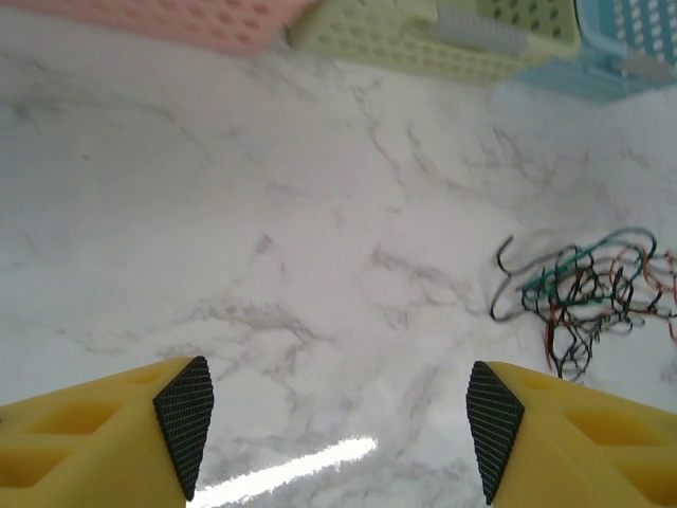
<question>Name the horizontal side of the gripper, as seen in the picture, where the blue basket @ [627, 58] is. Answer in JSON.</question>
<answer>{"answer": "right"}</answer>
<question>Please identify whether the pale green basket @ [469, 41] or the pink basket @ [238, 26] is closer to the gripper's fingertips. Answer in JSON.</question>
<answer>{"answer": "pink basket"}</answer>
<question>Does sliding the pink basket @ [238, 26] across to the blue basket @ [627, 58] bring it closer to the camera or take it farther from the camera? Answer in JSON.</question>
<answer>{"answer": "farther"}</answer>
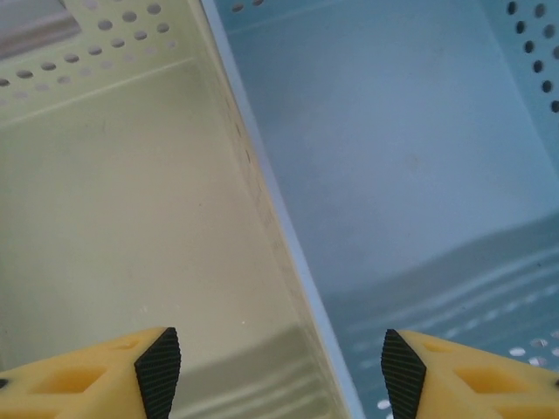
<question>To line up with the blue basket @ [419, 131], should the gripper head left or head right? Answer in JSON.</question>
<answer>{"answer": "right"}</answer>
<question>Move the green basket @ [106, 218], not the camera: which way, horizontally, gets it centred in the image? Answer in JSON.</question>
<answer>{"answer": "right"}</answer>
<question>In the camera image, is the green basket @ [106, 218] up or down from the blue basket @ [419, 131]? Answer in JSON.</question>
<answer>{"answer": "down"}</answer>
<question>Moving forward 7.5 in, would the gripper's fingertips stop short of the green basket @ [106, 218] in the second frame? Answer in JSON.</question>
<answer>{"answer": false}</answer>
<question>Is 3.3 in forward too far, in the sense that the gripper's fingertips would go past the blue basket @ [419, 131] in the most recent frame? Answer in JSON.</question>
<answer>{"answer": false}</answer>
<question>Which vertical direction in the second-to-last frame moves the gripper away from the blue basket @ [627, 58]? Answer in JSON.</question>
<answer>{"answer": "down"}</answer>
